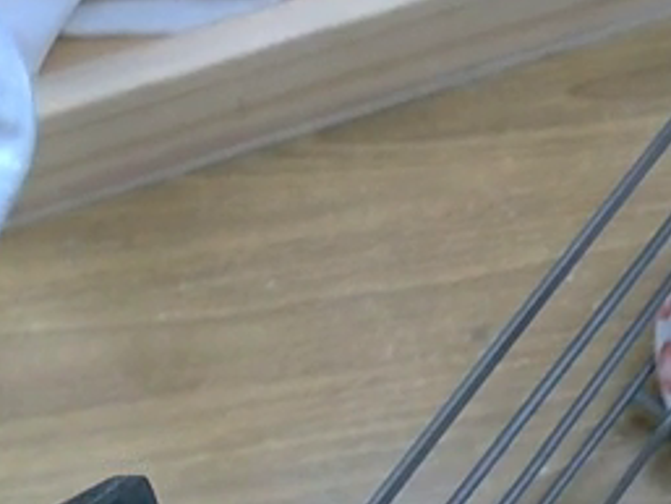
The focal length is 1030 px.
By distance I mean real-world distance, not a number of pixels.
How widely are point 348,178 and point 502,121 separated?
6.0 centimetres

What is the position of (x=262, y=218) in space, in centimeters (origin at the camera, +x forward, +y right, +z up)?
(37.4, -2.5, 1.1)

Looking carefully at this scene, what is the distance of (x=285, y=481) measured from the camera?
0.331 metres

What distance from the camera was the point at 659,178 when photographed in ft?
1.184

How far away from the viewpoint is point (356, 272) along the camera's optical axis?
1.182 feet

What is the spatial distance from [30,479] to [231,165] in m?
0.129

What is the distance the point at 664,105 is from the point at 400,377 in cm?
14.2

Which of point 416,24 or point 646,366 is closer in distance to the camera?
point 646,366

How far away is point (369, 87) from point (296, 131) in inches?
1.24

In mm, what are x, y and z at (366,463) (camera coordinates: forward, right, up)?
(330, 10, -69)

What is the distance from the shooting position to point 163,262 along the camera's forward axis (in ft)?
1.220

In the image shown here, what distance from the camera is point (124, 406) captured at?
350 mm

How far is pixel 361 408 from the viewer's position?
1.109 feet

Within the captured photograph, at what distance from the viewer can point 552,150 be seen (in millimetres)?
372

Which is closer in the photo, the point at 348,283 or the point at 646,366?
the point at 646,366

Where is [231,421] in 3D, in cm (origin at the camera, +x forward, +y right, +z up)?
(34.2, -3.4, -5.6)

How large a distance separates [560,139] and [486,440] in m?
0.116

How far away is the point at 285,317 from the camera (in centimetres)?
35.6

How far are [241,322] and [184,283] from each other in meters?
0.026

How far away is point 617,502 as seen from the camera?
312 millimetres
